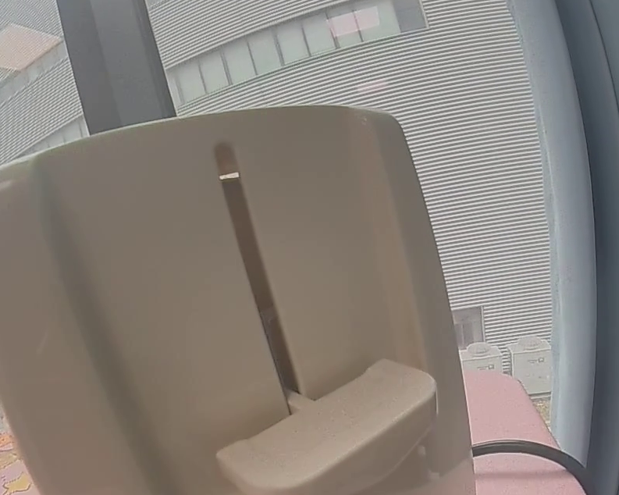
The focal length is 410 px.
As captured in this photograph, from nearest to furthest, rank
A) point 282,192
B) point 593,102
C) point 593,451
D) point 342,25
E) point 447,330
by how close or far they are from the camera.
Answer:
1. point 282,192
2. point 447,330
3. point 593,102
4. point 593,451
5. point 342,25

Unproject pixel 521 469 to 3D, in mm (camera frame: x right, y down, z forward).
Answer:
(105, 100, 162)

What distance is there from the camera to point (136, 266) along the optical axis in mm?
72

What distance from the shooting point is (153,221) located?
0.247 ft

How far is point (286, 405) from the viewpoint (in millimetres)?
85

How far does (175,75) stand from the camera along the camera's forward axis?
2.123ft

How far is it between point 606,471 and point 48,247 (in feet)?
1.96

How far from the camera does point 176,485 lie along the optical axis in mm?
68

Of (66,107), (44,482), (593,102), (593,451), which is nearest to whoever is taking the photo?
(44,482)

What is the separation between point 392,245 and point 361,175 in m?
0.02

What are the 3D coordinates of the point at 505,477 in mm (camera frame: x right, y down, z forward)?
(96, 102, 160)

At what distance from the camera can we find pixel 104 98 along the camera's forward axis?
57.5 cm

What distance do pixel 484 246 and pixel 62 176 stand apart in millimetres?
598

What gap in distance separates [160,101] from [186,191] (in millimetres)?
660

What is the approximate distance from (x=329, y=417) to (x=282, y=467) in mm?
17

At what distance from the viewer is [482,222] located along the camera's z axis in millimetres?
583

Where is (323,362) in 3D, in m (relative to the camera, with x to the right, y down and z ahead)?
(0.003, 0.027, 0.093)

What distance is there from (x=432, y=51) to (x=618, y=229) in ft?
1.12

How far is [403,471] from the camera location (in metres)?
0.10

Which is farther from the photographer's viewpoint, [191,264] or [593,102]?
[593,102]

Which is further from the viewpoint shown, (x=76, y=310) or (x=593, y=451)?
(x=593, y=451)

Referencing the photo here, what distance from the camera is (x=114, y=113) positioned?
1.885 feet

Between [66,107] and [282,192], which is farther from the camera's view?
[66,107]
